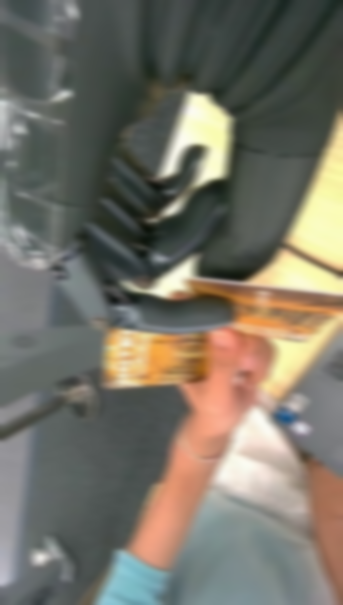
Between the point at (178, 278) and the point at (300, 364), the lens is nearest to the point at (300, 364).
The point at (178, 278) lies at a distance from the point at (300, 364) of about 8.0 in.
